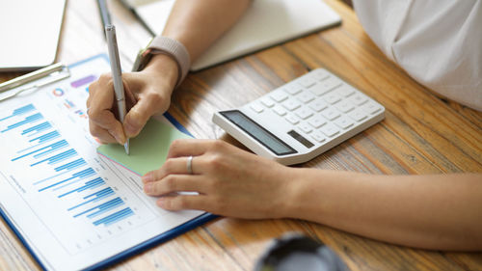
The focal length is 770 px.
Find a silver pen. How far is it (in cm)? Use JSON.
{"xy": [117, 75], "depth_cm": 76.2}
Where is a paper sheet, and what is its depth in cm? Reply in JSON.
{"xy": [145, 148], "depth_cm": 79.2}
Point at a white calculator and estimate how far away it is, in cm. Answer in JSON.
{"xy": [302, 119], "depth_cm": 81.2}
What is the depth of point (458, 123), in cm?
82.9
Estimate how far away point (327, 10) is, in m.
0.99
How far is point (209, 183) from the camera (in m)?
0.72
